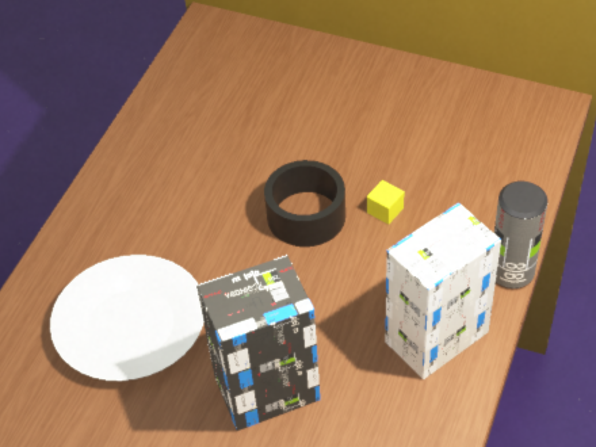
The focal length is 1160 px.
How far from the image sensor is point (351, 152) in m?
1.460

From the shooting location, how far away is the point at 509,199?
1.224 meters

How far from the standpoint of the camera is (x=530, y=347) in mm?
1983

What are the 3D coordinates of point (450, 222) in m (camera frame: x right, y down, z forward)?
(0.154, -0.001, 1.166)

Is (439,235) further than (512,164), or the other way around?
(512,164)

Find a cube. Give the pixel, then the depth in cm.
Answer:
[385, 202], 136.4 cm

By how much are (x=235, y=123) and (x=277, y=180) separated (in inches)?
6.12

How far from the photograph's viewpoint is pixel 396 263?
3.762 feet

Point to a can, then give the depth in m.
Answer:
[519,232], 1.230 m

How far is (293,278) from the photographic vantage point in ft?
3.705

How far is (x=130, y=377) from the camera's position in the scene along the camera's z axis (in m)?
1.243

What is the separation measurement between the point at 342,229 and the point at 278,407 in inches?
10.26

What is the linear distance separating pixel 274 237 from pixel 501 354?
0.306m

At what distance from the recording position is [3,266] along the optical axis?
2170mm

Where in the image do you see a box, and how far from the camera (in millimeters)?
[440, 289], 1131 millimeters

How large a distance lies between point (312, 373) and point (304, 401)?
0.050 meters

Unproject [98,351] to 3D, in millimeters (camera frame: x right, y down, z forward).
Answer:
(-216, 139, 1285)

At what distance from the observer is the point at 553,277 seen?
5.959 ft
